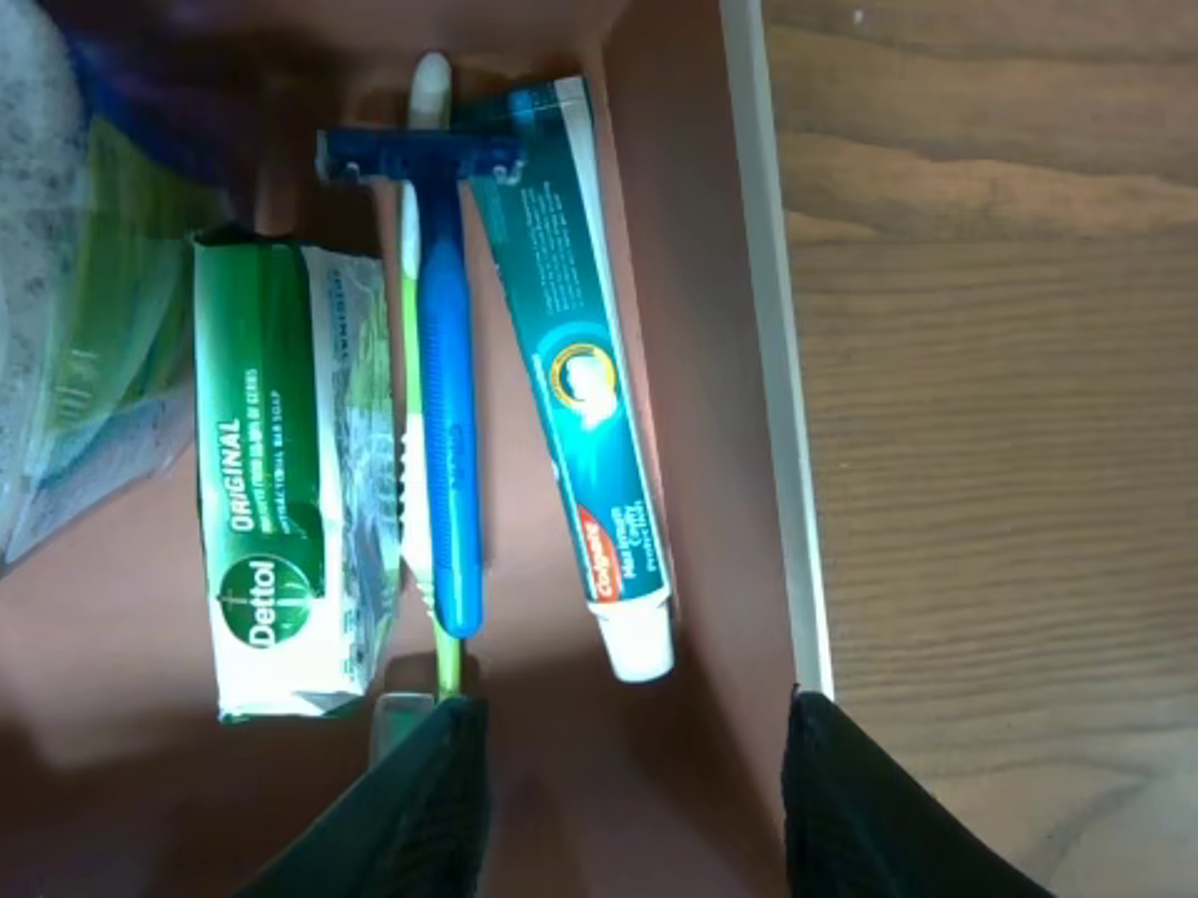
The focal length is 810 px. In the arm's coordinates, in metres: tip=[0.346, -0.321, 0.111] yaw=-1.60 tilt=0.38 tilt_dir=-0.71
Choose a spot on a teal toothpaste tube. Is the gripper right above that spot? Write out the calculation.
Teal toothpaste tube: pixel (542, 210)
Where the gripper would land: (501, 506)
Offset right in the image ~ 0.009 m
Offset up in the image ~ 0.072 m
Image right, in the arm's axes = (cos(yaw), sin(yaw)) = (cos(-1.60), sin(-1.60)) = (-0.029, -1.000)
Image up, in the arm's axes = (-sin(yaw), cos(yaw)) = (1.000, -0.029)
Move = offset right * image right + offset up * image up = 0.009 * (-0.029, -1.000) + 0.072 * (1.000, -0.029) = (0.072, -0.011) m
Goal = tip + move = (0.346, -0.321) + (0.072, -0.011) = (0.418, -0.332) m
Distance to move = sqrt(0.072**2 + (-0.011)**2) = 0.073 m
Lined up (within 0.02 m)? 0.073 >= 0.02, so no
